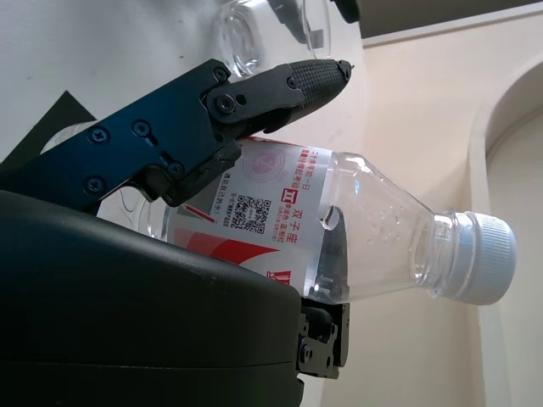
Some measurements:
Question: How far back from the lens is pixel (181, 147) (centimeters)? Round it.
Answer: Around 8 centimeters

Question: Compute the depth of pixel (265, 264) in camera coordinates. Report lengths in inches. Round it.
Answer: Around 4 inches

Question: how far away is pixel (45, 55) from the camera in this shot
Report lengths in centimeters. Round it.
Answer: Around 17 centimeters

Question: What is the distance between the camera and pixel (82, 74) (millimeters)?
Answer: Around 184 millimeters

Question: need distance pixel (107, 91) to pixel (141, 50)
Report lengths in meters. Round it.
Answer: Around 0.04 meters

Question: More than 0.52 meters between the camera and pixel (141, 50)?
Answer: No

